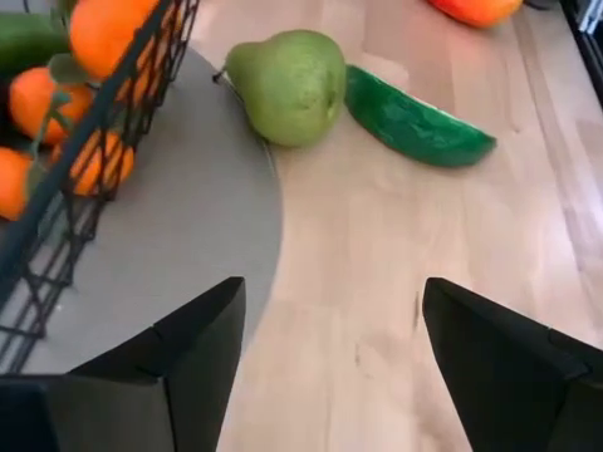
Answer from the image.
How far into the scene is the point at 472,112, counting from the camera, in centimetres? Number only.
40.1
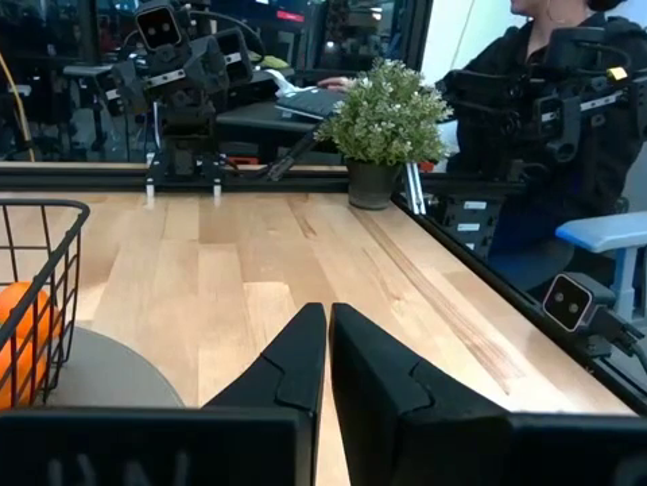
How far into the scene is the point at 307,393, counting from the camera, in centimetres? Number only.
6.2
